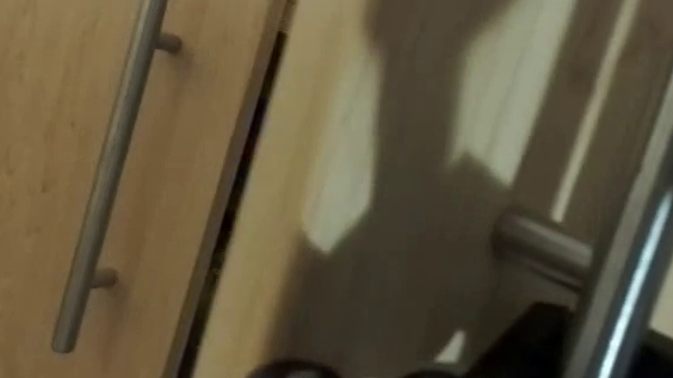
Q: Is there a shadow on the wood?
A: Yes, there is.
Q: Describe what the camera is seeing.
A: The view is a tilted close-up of light wooden panels that look like cabinet fronts, with a dark gap between them. There are metal bar handles on the left and right, and a large shadow falls across the middle panel. Some dark objects poke in along the bottom edge.
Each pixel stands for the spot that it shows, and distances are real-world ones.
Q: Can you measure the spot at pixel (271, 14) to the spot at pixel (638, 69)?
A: 29.7 cm
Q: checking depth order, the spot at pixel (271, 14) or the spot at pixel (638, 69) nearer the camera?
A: the spot at pixel (638, 69)
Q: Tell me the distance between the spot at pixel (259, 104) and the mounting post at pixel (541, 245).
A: 31.3 cm
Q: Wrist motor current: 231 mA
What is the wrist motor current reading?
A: 231 mA
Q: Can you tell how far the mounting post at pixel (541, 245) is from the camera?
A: 15.4 cm
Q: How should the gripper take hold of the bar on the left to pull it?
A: Close the fingers around the middle of the bar, between its two mounts, and pull straight away from the panel.
